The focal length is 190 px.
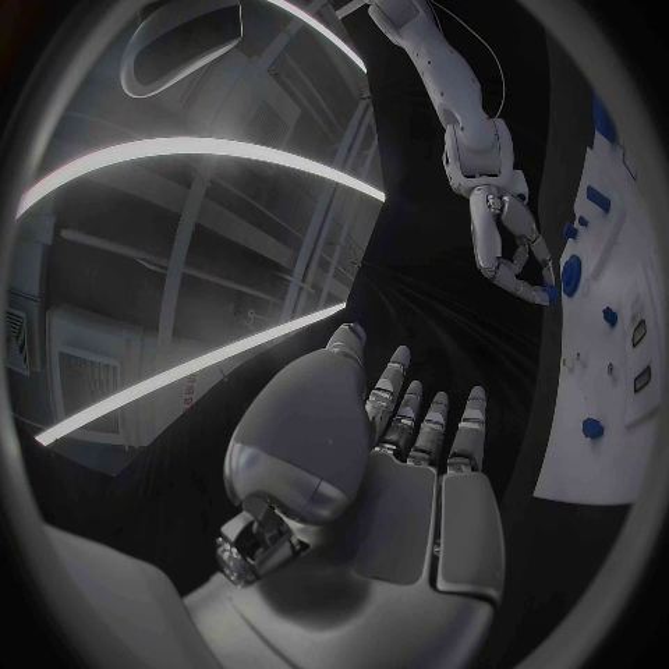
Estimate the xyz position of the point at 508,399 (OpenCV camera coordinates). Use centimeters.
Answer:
(63.8, 19.2, 53.5)

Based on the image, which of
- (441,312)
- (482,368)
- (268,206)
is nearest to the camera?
(482,368)

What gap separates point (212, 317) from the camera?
2.001 m

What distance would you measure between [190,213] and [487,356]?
228.0 centimetres

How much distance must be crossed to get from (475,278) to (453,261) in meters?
0.155

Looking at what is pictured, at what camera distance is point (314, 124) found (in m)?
1.906

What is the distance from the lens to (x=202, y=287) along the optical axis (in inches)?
70.65

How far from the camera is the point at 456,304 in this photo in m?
0.892

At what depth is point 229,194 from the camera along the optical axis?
166.1 centimetres

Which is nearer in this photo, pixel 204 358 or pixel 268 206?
pixel 204 358

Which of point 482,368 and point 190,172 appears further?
point 190,172

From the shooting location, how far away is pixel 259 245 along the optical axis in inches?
79.61

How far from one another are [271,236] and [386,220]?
1.452 meters

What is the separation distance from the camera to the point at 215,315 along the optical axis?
6.610ft

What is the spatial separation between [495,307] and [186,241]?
7.549 feet

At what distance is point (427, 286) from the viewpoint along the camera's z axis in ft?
3.396

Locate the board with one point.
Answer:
[613, 420]

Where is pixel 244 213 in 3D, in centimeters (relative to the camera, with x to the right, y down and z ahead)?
(-106.3, -110.5, 185.9)
